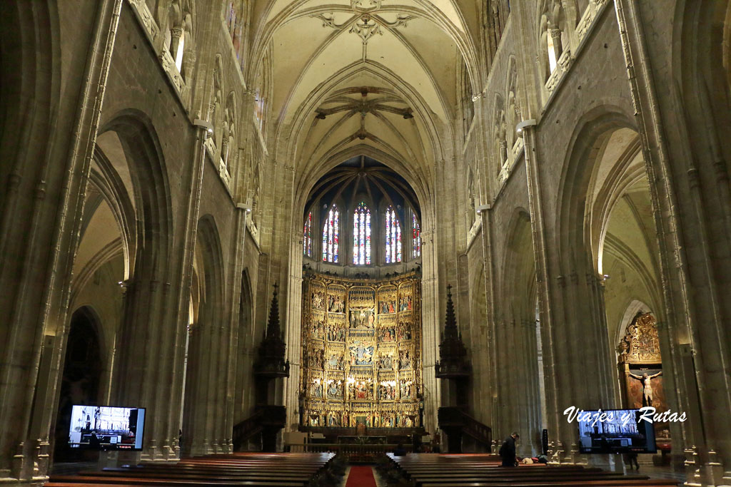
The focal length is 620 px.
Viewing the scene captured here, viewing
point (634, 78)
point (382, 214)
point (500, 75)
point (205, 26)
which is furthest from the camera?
point (382, 214)

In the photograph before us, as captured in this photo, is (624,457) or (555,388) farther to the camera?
(624,457)

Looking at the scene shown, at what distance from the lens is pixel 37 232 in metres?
8.20

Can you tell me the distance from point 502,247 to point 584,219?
5.63m

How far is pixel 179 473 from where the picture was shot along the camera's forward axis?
852 cm

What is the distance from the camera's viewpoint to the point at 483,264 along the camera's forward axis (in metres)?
22.1

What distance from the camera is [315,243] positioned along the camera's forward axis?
41.1 meters

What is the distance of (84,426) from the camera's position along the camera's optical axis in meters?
10.2

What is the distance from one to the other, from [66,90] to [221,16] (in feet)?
28.9

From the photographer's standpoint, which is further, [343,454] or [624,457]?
[343,454]

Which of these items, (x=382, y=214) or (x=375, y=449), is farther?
(x=382, y=214)

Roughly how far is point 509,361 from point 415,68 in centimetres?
1448

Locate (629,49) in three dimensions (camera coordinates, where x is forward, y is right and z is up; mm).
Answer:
(9461, 4048, 2980)

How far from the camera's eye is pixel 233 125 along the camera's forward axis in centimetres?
2009

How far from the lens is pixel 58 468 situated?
604 inches

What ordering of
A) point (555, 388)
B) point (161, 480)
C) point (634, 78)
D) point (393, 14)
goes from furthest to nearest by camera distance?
point (393, 14)
point (555, 388)
point (634, 78)
point (161, 480)

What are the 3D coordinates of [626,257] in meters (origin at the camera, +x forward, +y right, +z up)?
(22.52, 9.53, -0.50)

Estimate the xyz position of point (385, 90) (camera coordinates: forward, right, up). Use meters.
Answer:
(29.86, 0.99, 7.40)

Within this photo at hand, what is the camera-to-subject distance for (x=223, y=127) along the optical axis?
61.2 ft

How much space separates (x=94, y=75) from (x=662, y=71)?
8389 millimetres

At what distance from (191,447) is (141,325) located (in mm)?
5701

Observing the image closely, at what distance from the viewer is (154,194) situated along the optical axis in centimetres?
1354

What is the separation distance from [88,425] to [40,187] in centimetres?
430
